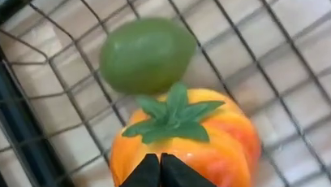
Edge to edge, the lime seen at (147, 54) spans 51 mm.
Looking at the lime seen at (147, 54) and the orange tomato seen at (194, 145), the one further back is the lime.
